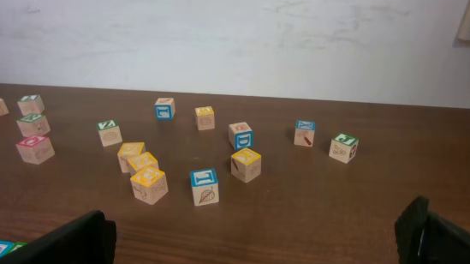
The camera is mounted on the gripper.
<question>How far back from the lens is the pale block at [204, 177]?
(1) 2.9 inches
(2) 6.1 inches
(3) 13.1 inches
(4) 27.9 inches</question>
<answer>3</answer>
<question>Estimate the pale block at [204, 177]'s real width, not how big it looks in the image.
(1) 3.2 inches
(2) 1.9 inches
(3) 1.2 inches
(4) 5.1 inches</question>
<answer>3</answer>
